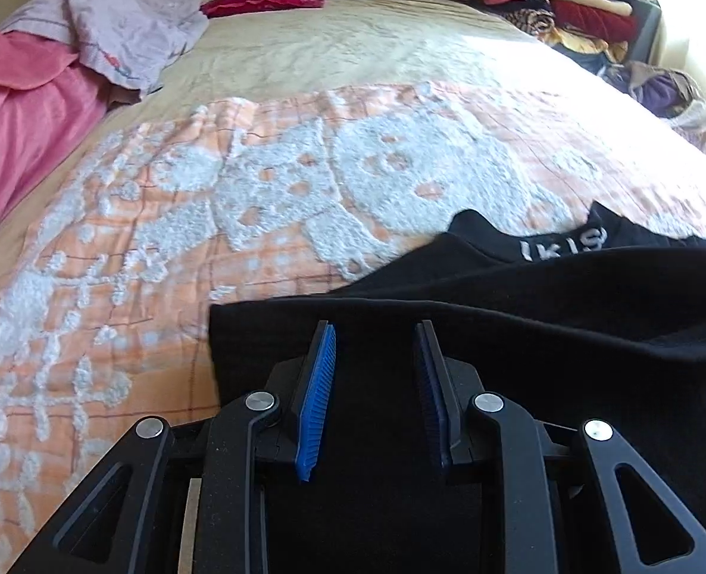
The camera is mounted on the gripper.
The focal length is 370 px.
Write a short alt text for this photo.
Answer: A robotic gripper reaches toward a black garment lying on a bed with other clothes around it.
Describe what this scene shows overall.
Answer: A gripper with two black jaws, at least one with a blue ridged pad, is held over a black garment on a bed. Under the garment is an orange plaid cloth with fluffy white patterns, laid over a pale cover. More clothes and fabrics lie around the edges, including pink and lilac ones on the left and a pile in the far right corner.
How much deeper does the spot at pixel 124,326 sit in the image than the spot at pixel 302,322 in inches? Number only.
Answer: 1.2
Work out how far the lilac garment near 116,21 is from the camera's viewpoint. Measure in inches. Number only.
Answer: 18.1
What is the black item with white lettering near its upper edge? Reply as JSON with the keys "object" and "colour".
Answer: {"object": "garment", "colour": "black"}
